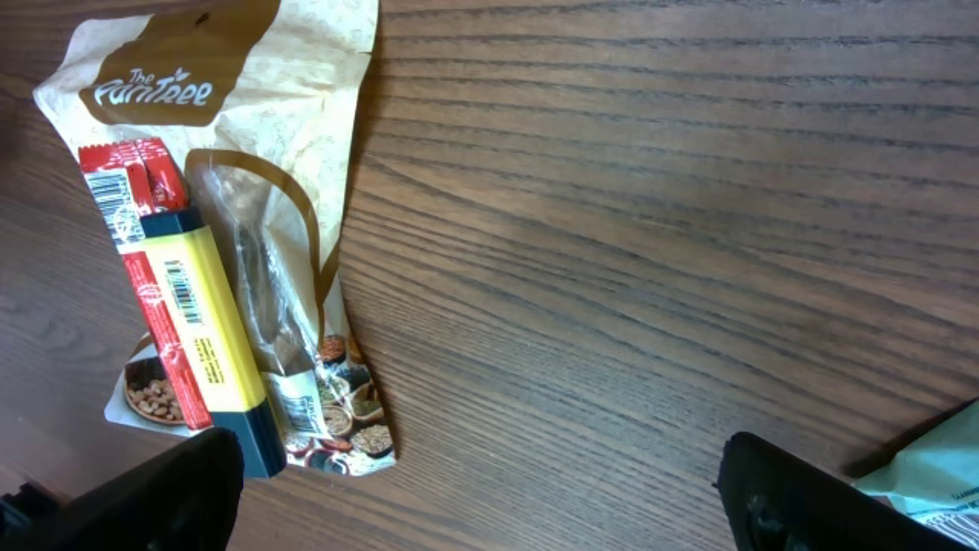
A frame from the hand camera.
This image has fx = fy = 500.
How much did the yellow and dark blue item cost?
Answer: I can't tell its price from the photo.
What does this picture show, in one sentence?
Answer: It shows a few packaged items on a wooden surface, seen from above between the black fingers of a gripper.
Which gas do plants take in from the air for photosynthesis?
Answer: Carbon dioxide
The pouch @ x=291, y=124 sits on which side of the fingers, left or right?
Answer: Hmm, left.
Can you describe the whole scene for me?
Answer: A cream and brown food bag lies on a dark wooden surface, with a red wrapper and a yellow and dark blue box-shaped item on top of it. Part of a pale green packet shows at the right edge. Two black gripper fingers reach in from the bottom corners.
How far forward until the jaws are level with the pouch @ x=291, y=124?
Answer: Still 109 millimetres.
